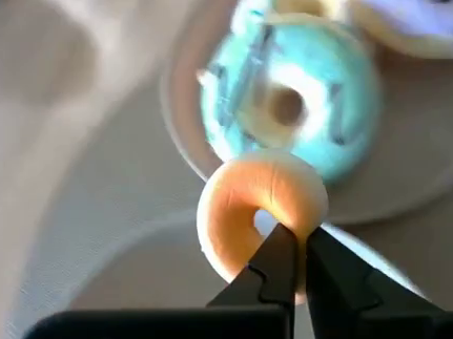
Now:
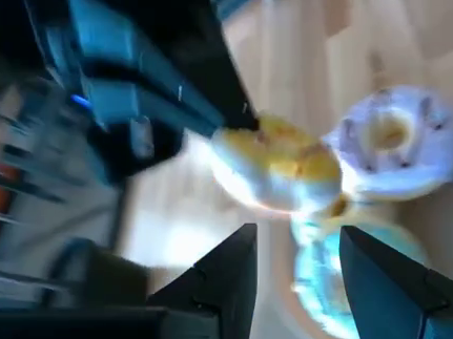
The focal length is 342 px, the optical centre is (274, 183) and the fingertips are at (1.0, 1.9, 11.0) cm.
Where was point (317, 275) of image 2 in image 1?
[243, 70]
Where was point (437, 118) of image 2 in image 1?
out of view
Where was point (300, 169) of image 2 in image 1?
out of view
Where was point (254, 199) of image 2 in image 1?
out of view
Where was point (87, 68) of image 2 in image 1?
out of view
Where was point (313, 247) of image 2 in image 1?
[259, 31]
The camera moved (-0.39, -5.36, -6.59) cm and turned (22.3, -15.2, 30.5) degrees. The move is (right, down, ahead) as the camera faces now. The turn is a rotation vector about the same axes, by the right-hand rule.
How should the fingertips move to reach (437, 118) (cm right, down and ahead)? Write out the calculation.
In image 1: out of view, so can't triangulate
Depth by eye ≈ 21.2 cm
Right of the camera = (x - centre x) × depth / focal length = (437 - 274) × 21.2 / 342 = 10.1 cm
Down from the camera = (y - centre y) × depth / focal length = (118 - 183) × 21.2 / 342 = -4.0 cm
From the fingertips = (right, down, depth) - fingertips = (10.1, -4.0, 21.2) - (1.0, 1.9, 11.0) = (9.1, -5.9, 10.2) cm
Between the fingers? no
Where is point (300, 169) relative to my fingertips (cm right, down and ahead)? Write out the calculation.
In image 1: out of view, so can't triangulate
Depth by eye ≈ 13.3 cm
Right of the camera = (x - centre x) × depth / focal length = (300 - 274) × 13.3 / 342 = 1.0 cm
Down from the camera = (y - centre y) × depth / focal length = (169 - 183) × 13.3 / 342 = -0.5 cm
From the fingertips = (right, down, depth) - fingertips = (1.0, -0.5, 13.3) - (1.0, 1.9, 11.0) = (0.0, -2.4, 2.3) cm
Between the fingers? no
